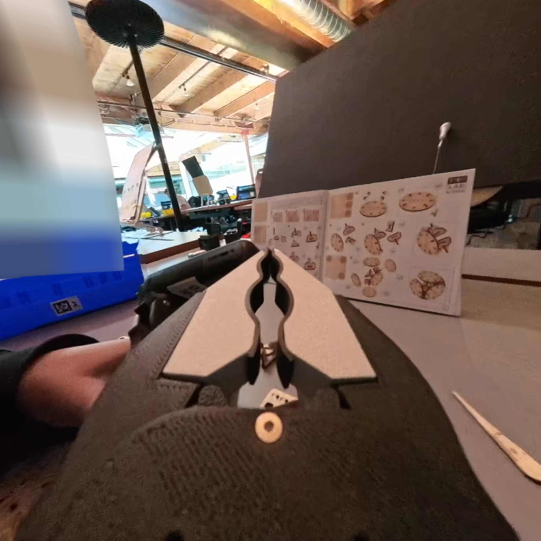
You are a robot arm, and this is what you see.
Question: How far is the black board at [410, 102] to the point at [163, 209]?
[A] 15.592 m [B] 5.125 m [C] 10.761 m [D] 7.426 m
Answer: [B]

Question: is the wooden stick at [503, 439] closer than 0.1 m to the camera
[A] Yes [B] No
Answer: [B]

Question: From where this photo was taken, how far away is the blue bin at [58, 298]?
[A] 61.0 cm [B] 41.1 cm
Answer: [B]

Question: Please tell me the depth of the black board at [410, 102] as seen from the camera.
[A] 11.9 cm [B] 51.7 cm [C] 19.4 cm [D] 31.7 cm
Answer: [D]

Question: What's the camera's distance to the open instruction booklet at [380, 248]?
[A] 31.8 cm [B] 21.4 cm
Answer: [A]

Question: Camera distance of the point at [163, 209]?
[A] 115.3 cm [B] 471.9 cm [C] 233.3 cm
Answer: [B]

